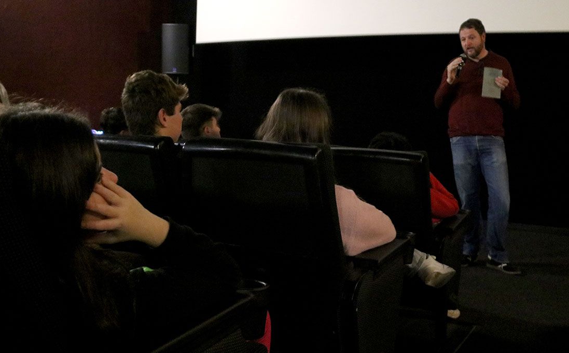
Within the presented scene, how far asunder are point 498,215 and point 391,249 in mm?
2236

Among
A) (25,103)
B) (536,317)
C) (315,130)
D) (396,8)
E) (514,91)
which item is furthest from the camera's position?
(396,8)

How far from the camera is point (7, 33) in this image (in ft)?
15.1

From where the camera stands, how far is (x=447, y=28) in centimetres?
437

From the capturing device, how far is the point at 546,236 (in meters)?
4.44

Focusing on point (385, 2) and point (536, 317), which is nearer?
point (536, 317)

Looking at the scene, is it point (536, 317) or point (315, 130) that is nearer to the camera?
point (315, 130)

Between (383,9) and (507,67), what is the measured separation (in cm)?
136

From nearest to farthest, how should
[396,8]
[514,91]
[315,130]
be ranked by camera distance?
[315,130], [514,91], [396,8]

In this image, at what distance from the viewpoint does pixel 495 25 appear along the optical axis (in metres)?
4.21

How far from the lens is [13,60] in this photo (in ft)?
15.3

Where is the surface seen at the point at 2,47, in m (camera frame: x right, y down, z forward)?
(-2.27, -1.04, 4.58)

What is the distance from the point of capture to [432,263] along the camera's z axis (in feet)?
6.32

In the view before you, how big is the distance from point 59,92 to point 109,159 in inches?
155

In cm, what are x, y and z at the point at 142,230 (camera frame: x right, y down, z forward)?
(-24, 9, 96)

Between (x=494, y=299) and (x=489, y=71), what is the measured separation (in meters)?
1.38

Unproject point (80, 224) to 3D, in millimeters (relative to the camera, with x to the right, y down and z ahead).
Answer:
(-307, 72, 853)

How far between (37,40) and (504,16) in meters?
3.82

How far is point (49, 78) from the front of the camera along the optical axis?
5.00 meters

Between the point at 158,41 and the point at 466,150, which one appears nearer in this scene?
the point at 466,150

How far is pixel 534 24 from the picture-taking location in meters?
4.10

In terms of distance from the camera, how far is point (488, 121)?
3561 mm

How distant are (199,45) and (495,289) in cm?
400
